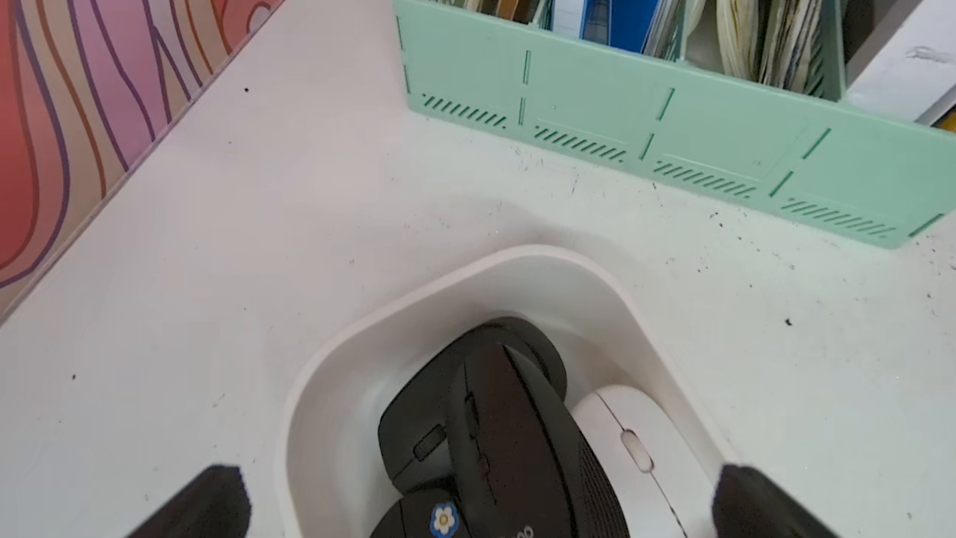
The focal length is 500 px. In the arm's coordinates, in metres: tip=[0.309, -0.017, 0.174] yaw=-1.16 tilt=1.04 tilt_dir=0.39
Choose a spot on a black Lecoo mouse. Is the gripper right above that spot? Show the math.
Black Lecoo mouse: pixel (532, 493)
Where the gripper would land: (468, 527)
Offset right in the image ≈ 0.022 m
Offset up in the image ≈ 0.009 m
Image right, in the arm's axes = (cos(yaw), sin(yaw)) = (cos(-1.16), sin(-1.16)) = (0.399, -0.917)
Image up, in the arm's axes = (-sin(yaw), cos(yaw)) = (0.917, 0.399)
Move = offset right × image right + offset up × image up = 0.022 × (0.399, -0.917) + 0.009 × (0.917, 0.399) = (0.017, -0.017) m
Target = tip + move = (0.309, -0.017) + (0.017, -0.017) = (0.326, -0.034) m
Distance to move = √(0.017² + (-0.017)²) = 0.024 m
Lined up (within 0.02 m)? 0.024 ≥ 0.02, so no
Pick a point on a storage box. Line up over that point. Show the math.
Storage box: pixel (532, 259)
Where the gripper would land: (468, 527)
Offset right in the image ≈ 0.030 m
Offset up in the image ≈ 0.104 m
Image right, in the arm's axes = (cos(yaw), sin(yaw)) = (cos(-1.16), sin(-1.16)) = (0.399, -0.917)
Image up, in the arm's axes = (-sin(yaw), cos(yaw)) = (0.917, 0.399)
Move = offset right × image right + offset up × image up = 0.030 × (0.399, -0.917) + 0.104 × (0.917, 0.399) = (0.107, 0.014) m
Target = tip + move = (0.309, -0.017) + (0.107, 0.014) = (0.416, -0.003) m
Distance to move = √(0.107² + 0.014²) = 0.108 m
Lined up already (within 0.02 m)? 0.108 ≥ 0.02, so no
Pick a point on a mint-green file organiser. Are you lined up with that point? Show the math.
Mint-green file organiser: pixel (688, 135)
Where the gripper would land: (468, 527)
Offset right in the image ≈ 0.126 m
Offset up in the image ≈ 0.182 m
Image right, in the arm's axes = (cos(yaw), sin(yaw)) = (cos(-1.16), sin(-1.16)) = (0.399, -0.917)
Image up, in the arm's axes = (-sin(yaw), cos(yaw)) = (0.917, 0.399)
Move = offset right × image right + offset up × image up = 0.126 × (0.399, -0.917) + 0.182 × (0.917, 0.399) = (0.217, -0.043) m
Target = tip + move = (0.309, -0.017) + (0.217, -0.043) = (0.526, -0.060) m
Distance to move = √(0.217² + (-0.043)²) = 0.221 m
Lined up (within 0.02 m)? 0.221 ≥ 0.02, so no
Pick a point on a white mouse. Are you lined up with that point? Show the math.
White mouse: pixel (637, 471)
Where the gripper would land: (468, 527)
Offset right in the image ≈ 0.065 m
Offset up in the image ≈ 0.017 m
Image right, in the arm's axes = (cos(yaw), sin(yaw)) = (cos(-1.16), sin(-1.16)) = (0.399, -0.917)
Image up, in the arm's axes = (-sin(yaw), cos(yaw)) = (0.917, 0.399)
Move = offset right × image right + offset up × image up = 0.065 × (0.399, -0.917) + 0.017 × (0.917, 0.399) = (0.042, -0.053) m
Target = tip + move = (0.309, -0.017) + (0.042, -0.053) = (0.351, -0.070) m
Distance to move = √(0.042² + (-0.053)²) = 0.068 m
Lined up (within 0.02 m)? 0.068 ≥ 0.02, so no
